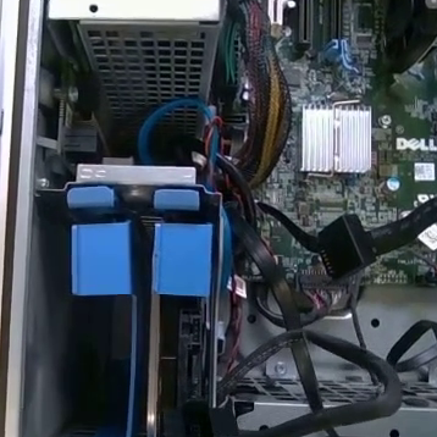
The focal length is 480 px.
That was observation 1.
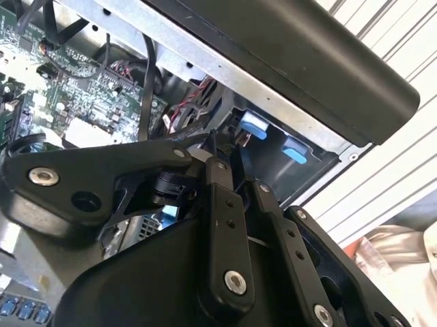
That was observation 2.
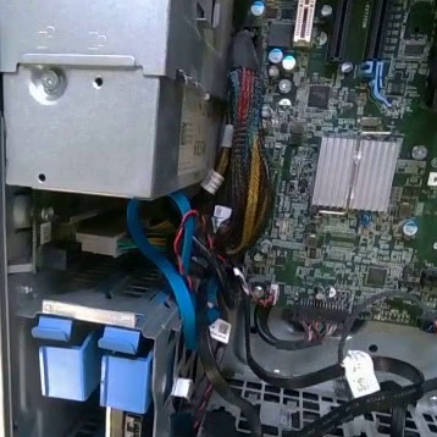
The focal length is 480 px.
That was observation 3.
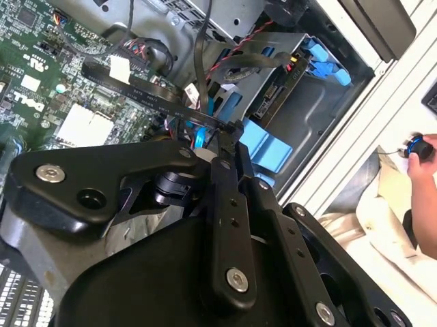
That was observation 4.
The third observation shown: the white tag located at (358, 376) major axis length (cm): 2.0
